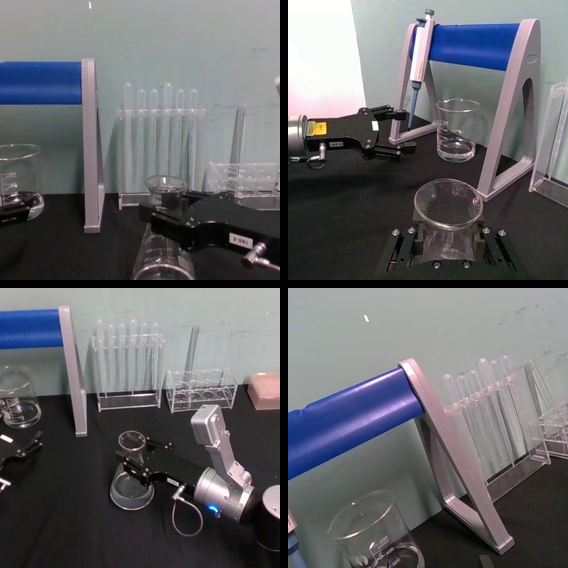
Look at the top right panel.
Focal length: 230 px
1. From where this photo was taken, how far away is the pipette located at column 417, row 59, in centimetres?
The depth is 46.0 centimetres.
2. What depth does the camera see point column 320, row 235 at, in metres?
0.320 metres.
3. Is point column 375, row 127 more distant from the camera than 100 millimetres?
yes
